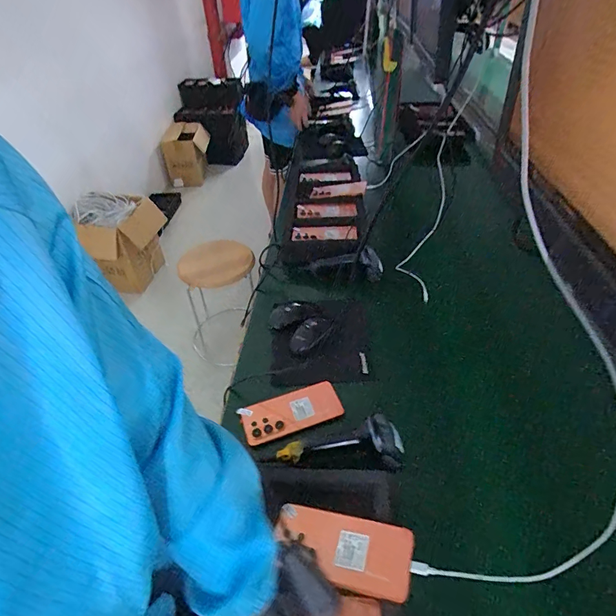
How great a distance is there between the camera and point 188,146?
2.612 meters

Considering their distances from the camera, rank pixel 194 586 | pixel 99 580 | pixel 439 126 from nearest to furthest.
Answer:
pixel 99 580 < pixel 194 586 < pixel 439 126

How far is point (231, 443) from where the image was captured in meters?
0.380

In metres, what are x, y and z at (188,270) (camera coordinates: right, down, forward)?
(-0.488, -0.155, 1.603)

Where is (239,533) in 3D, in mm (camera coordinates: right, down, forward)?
(-59, 195, 338)

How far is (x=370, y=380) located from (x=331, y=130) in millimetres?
1185

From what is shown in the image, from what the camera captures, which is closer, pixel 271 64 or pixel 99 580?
pixel 99 580

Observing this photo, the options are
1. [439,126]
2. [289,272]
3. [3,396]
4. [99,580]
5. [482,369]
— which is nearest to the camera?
[3,396]

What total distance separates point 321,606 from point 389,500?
7.22 inches

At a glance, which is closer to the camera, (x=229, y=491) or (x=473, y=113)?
(x=229, y=491)

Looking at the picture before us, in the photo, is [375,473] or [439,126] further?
[439,126]

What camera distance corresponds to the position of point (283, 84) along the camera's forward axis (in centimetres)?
155.7

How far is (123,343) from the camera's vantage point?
0.876 ft

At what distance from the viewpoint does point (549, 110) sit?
0.321 m

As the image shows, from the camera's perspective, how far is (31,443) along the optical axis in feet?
0.691

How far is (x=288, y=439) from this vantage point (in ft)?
2.063

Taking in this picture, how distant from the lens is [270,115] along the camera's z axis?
1.650 m

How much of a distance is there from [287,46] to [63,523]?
5.532 feet

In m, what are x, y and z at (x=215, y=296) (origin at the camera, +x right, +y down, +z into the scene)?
(-0.379, -0.047, 1.613)

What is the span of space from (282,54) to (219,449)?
1.583m

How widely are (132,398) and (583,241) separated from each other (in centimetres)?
32.0

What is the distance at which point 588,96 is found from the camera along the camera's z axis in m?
0.281

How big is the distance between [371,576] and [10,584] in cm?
36.0
